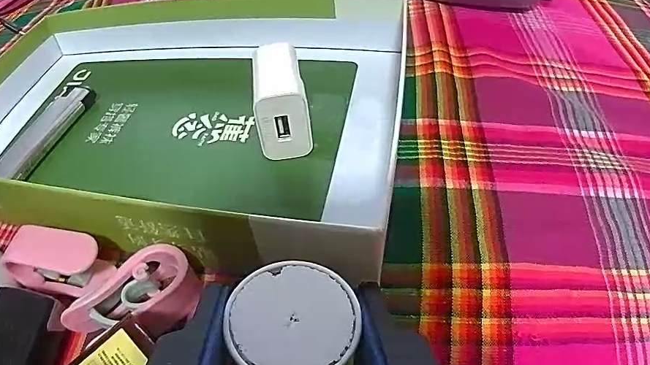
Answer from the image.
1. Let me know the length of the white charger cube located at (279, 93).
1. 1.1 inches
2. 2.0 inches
2.
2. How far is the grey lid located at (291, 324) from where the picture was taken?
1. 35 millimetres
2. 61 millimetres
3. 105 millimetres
3.
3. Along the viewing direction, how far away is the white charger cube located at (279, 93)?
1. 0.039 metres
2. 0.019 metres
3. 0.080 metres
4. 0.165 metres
4.
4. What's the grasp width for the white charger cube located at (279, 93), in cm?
2.0 centimetres.
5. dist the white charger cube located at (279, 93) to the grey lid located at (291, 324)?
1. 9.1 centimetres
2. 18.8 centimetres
1.
